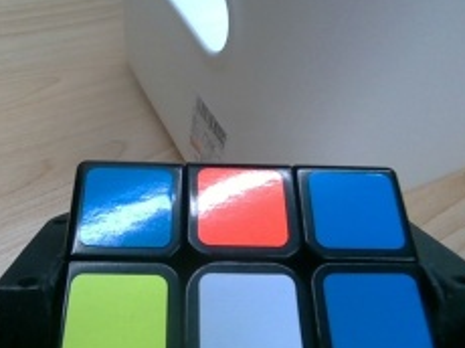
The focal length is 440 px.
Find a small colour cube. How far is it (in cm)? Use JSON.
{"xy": [128, 193], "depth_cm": 8.3}
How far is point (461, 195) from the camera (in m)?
0.26
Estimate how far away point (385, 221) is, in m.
0.08
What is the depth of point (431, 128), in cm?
18.2
